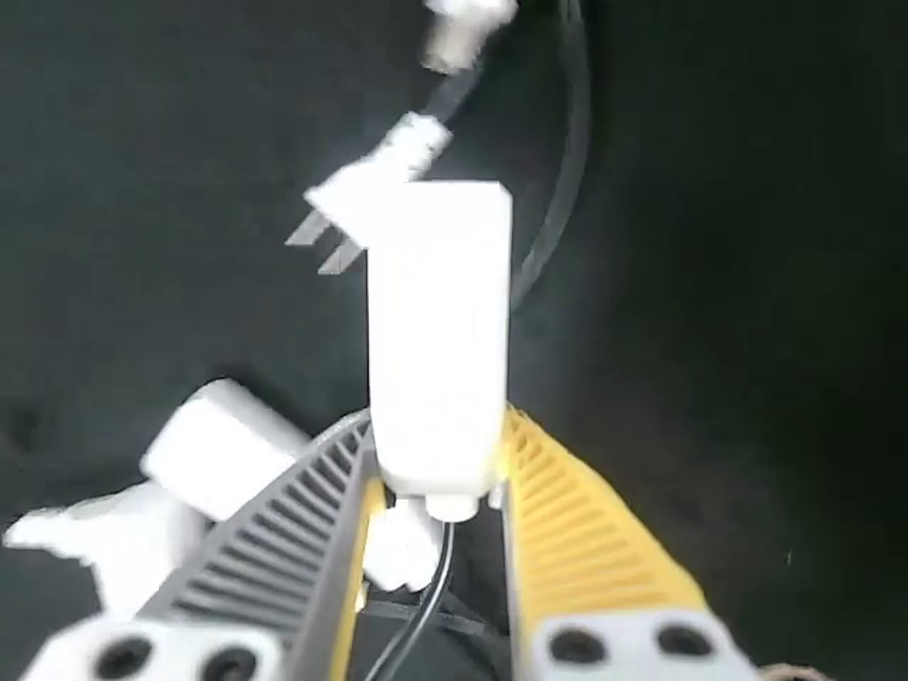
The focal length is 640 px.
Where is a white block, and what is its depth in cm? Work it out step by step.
Location: (437, 327)
Opposite edges: (439, 182), (439, 497)
Size in pixels = 497 - 182 = 315 px
Real size: about 5.7 cm
Distance from the camera = focal length * real size / size in pixels = 640 * 5.7 / 315 = 11.6 cm
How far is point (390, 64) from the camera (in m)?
0.185
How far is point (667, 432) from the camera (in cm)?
20.3
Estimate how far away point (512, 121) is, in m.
0.185
